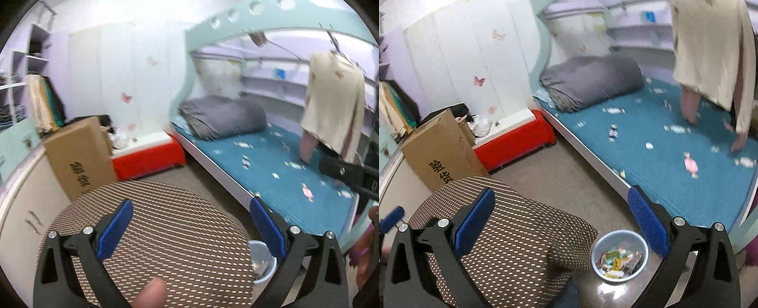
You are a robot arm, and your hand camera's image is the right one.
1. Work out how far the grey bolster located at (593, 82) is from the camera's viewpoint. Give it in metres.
1.234
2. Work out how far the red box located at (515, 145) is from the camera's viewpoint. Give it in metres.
1.545
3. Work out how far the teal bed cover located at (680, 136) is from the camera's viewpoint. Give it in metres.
0.787
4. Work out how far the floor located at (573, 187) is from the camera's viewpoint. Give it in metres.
1.282
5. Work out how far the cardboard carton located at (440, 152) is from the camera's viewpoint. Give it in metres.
0.911
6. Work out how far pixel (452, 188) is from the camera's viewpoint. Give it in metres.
0.464
